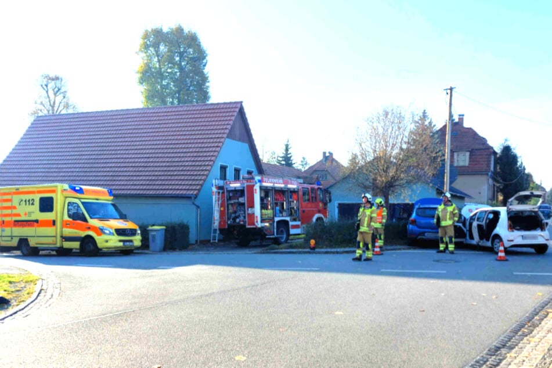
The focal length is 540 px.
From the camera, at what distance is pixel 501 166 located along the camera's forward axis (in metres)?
54.8

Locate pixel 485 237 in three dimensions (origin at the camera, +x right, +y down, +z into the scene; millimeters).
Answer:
(6730, 1706, 17250)

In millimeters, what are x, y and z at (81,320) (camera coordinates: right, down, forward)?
(-2704, 1893, 7469)

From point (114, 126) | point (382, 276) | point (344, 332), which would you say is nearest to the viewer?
point (344, 332)

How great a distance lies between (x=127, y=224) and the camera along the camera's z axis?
19.1m

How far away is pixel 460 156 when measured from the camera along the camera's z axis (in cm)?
5234

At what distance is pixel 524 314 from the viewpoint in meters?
7.49

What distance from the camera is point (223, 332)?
652 cm

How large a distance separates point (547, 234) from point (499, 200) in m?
42.4

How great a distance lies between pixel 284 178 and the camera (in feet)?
77.7

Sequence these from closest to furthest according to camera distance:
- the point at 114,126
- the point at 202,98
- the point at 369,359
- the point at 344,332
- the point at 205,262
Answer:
the point at 369,359
the point at 344,332
the point at 205,262
the point at 114,126
the point at 202,98

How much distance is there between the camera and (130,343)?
6.07 meters

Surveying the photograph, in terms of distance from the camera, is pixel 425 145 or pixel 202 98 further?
pixel 202 98

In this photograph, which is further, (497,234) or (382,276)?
(497,234)

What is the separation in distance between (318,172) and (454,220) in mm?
57219

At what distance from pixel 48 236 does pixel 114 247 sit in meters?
2.59

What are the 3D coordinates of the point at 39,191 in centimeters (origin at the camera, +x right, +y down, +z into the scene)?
(-853, 28, 1934)

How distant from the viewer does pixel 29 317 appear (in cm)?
796

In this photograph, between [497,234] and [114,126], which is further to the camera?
[114,126]

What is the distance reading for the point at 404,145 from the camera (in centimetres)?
2531

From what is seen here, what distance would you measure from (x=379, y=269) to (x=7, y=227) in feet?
47.6

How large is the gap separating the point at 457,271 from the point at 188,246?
12.9 m

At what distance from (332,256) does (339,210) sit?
73.1ft
